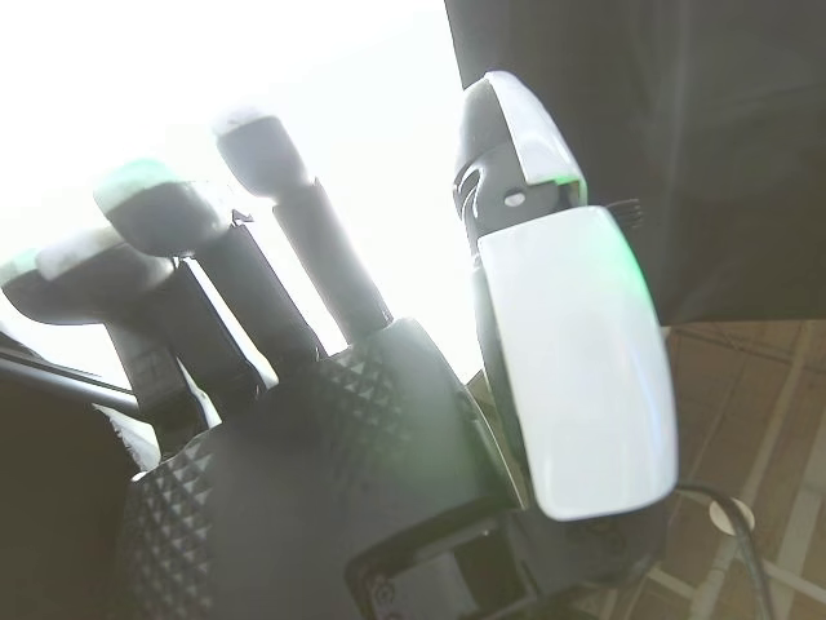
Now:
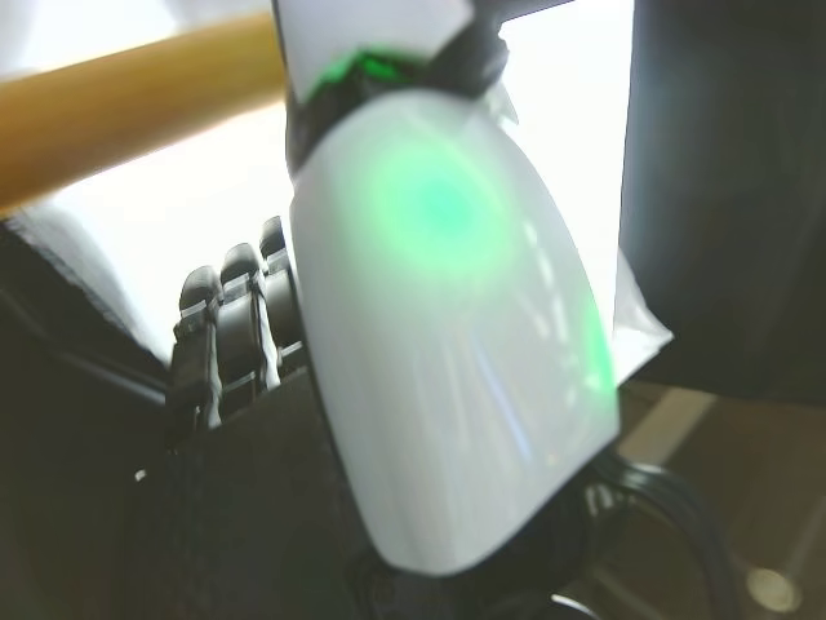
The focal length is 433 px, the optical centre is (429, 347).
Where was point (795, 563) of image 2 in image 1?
[748, 482]
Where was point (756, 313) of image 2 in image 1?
[650, 227]
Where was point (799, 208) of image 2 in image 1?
[664, 114]
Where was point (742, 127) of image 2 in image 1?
[593, 35]
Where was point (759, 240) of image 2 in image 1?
[636, 151]
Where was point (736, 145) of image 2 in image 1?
[591, 54]
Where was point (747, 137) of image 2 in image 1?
[601, 45]
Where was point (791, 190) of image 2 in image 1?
[653, 96]
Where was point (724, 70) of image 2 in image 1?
out of view
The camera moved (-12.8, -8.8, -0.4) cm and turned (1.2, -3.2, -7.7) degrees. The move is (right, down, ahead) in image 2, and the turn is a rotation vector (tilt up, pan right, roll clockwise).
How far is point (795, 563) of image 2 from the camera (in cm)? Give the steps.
In image 1: (748, 482)
Lens distortion: too large to triangulate
Depth ≈ 175.0 cm
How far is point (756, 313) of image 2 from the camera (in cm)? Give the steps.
In image 1: (650, 227)
Lens distortion: too large to triangulate
Depth ≈ 79.2 cm
